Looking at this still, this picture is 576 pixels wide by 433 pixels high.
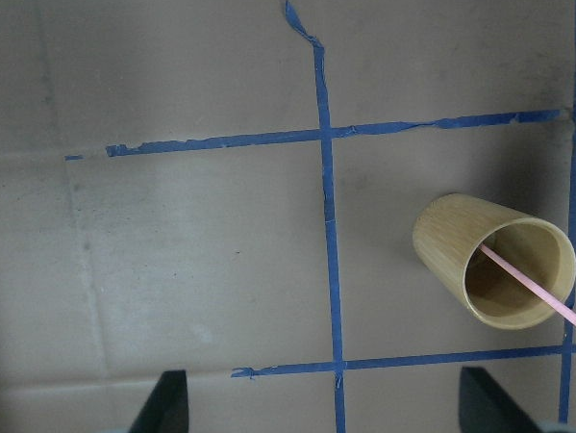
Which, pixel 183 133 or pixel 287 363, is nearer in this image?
pixel 183 133

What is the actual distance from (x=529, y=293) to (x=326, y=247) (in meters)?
0.180

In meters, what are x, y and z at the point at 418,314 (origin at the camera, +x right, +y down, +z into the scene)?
(0.133, 0.099, 0.451)

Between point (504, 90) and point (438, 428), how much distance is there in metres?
0.352

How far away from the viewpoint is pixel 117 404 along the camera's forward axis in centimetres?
47.5

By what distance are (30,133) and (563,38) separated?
50.2 centimetres

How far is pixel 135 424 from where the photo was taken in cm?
11.2

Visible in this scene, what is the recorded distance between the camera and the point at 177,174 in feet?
1.403

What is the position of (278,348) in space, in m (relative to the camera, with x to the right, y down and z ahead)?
(-0.010, 0.137, 0.460)

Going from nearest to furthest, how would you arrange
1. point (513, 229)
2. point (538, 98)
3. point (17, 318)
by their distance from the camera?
point (513, 229) → point (538, 98) → point (17, 318)

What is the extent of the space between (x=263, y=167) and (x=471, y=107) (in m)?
0.202

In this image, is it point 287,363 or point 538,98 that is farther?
point 287,363

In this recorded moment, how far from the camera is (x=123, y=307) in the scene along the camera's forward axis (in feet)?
1.490

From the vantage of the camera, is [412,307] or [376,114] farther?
[412,307]

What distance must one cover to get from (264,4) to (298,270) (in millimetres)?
251

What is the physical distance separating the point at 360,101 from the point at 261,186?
0.122 meters

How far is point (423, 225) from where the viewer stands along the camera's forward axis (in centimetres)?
41.0

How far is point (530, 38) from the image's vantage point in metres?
0.400

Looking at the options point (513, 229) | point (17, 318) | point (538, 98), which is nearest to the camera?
point (513, 229)

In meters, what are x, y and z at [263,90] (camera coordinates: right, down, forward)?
(-0.022, -0.116, 0.412)

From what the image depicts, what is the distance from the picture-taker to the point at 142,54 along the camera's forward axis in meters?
0.407

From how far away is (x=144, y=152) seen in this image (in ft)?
1.391

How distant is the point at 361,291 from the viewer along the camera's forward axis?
44.7cm
